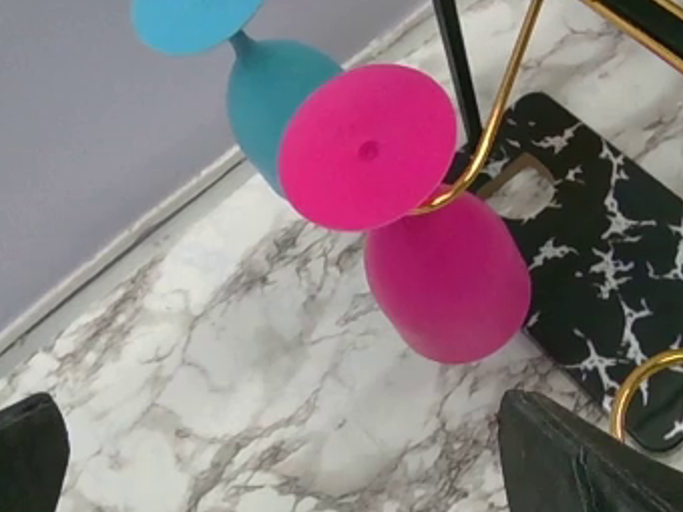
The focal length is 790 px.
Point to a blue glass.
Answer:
(272, 93)

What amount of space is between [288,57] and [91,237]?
336 mm

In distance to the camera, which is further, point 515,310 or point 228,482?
point 228,482

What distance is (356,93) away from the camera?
0.329m

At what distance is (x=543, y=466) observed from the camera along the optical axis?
123mm

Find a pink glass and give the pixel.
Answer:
[442, 272]

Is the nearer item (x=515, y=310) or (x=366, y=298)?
(x=515, y=310)

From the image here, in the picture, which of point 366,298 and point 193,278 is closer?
point 366,298

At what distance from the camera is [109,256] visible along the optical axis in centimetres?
70.4

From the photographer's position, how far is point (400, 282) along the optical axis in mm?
380

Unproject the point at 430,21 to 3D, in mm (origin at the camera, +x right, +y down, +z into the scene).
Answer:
(79, -207, 714)

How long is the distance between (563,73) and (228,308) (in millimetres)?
328

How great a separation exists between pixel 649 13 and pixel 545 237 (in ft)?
0.883

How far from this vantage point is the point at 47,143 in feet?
1.988

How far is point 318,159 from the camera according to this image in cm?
32.4

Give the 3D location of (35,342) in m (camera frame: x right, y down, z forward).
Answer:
(-0.273, 0.077, 0.689)

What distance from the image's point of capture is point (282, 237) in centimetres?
65.4

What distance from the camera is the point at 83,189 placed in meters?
0.655

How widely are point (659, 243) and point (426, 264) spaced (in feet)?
0.789
